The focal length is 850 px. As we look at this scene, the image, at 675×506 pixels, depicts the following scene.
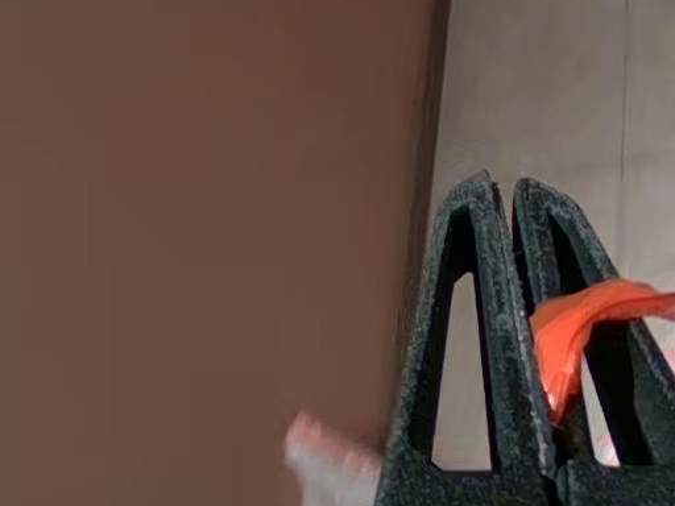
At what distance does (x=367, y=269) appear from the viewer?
3.661 feet

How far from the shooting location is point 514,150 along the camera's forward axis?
1129 mm

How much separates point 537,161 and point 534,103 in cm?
8.5

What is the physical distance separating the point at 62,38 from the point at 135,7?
0.307 feet

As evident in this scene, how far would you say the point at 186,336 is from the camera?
0.903 metres

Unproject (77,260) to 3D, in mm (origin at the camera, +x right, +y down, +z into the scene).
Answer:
(-240, 7, 825)

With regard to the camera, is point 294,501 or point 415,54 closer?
point 294,501

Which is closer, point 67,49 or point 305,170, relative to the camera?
point 67,49

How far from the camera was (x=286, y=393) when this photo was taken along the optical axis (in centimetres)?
99.1

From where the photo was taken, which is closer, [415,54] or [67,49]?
[67,49]

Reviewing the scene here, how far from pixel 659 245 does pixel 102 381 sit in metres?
0.618

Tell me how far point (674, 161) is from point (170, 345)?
60.5 cm

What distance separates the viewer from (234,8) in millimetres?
995

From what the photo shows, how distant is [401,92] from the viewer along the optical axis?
120.0 cm

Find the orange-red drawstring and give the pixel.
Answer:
(613, 306)

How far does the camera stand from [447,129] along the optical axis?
1223 mm

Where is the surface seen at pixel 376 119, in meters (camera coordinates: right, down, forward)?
(0.054, -0.182, 1.158)

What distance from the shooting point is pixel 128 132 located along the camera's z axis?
876 millimetres
